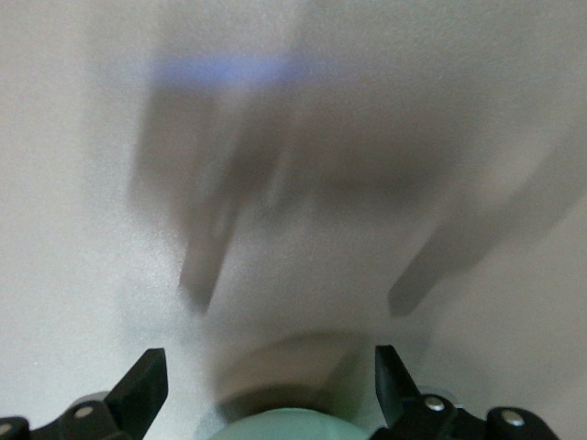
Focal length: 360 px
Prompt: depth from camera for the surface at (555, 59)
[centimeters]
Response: 10.2 centimeters

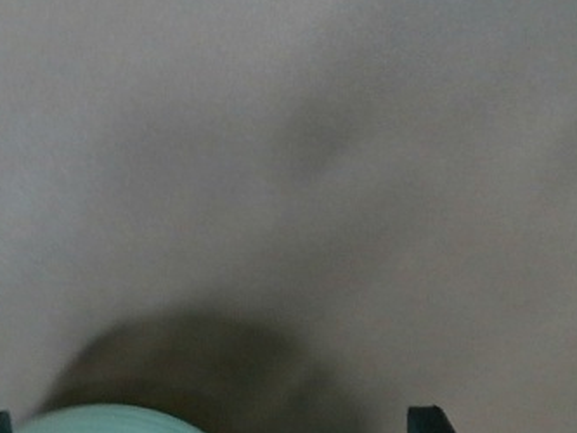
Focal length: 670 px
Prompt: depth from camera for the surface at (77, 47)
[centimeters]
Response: 22.0 centimeters

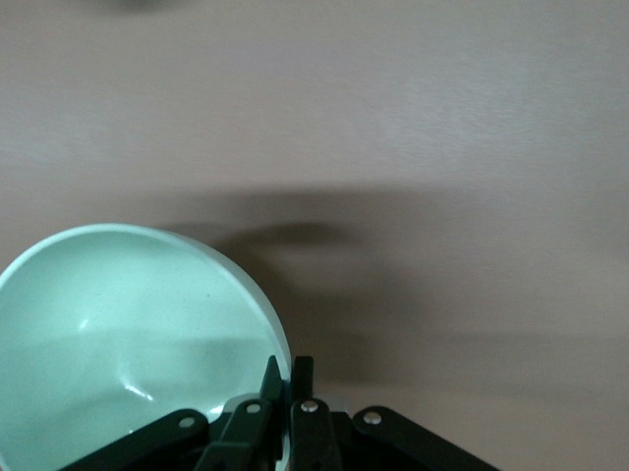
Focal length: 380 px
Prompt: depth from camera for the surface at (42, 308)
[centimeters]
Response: 15.7 centimeters

